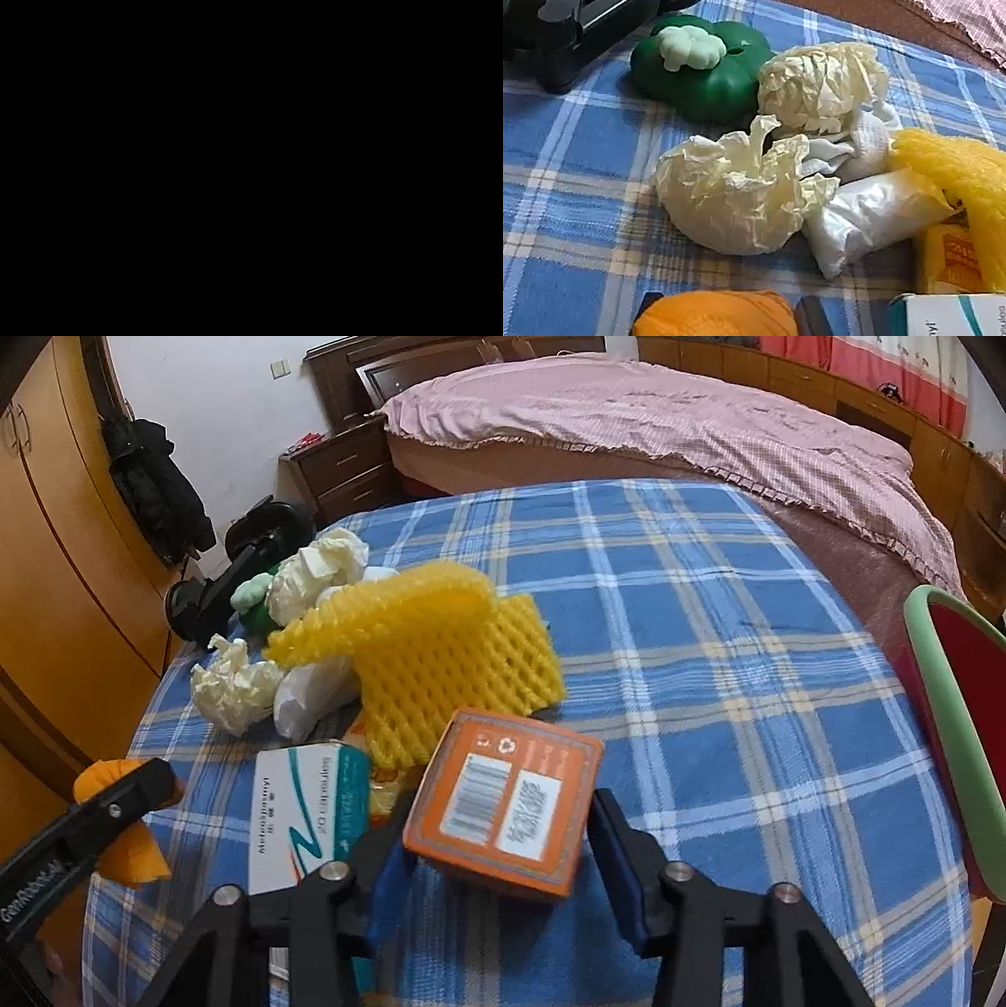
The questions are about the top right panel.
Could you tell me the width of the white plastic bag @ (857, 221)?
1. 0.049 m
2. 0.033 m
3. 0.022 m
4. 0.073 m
2
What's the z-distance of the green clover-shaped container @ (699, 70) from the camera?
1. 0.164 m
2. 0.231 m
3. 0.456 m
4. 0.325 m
2
